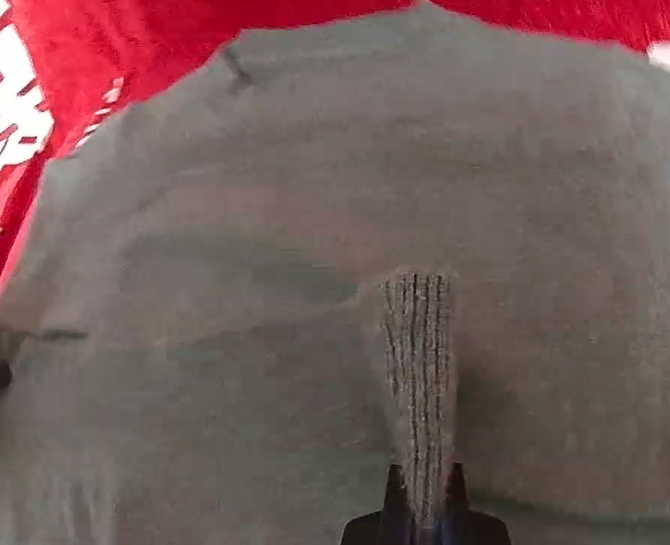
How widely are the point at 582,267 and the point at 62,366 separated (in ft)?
0.728

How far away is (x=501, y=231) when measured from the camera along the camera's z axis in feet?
0.434

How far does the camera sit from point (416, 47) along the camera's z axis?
0.592 ft

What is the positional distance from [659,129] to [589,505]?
0.413 feet

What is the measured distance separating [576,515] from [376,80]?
0.171 m

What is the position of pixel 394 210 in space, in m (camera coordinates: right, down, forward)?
(0.019, -0.020, 0.149)

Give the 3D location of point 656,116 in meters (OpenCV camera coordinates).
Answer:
(0.107, -0.061, 0.128)

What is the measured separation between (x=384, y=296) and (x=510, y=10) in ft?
0.567

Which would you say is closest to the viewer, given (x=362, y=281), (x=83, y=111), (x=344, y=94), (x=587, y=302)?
(x=587, y=302)

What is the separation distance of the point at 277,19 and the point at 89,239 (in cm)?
16.5

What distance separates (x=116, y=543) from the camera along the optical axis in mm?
142

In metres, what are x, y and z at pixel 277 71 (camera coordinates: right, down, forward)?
(-0.031, -0.099, 0.212)

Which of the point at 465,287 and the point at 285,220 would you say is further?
the point at 285,220

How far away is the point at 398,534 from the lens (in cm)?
8.2

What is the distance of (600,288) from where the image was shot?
114 millimetres

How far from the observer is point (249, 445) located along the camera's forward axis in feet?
0.455

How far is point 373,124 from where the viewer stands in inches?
6.66

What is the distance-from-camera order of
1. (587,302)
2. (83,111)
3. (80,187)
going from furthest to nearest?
(83,111) > (80,187) > (587,302)

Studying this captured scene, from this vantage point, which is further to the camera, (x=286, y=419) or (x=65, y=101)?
(x=65, y=101)

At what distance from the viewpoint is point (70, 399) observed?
0.183 meters

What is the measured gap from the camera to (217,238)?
6.98 inches

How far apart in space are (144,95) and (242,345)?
0.806 ft

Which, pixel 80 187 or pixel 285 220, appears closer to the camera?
pixel 285 220
